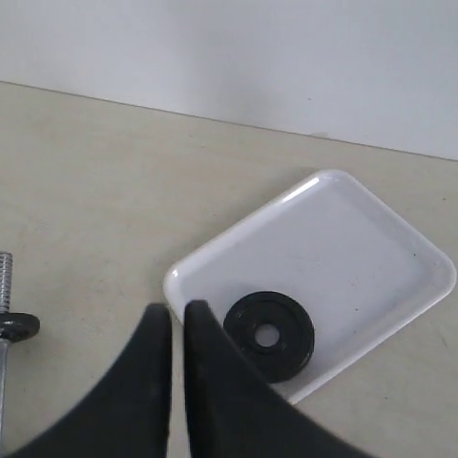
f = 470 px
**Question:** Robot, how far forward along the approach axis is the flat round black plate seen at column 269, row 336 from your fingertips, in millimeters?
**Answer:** Estimated 314 millimeters.

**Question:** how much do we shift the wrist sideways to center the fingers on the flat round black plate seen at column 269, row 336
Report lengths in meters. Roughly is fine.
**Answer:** Estimate: 0.10 meters to the right.

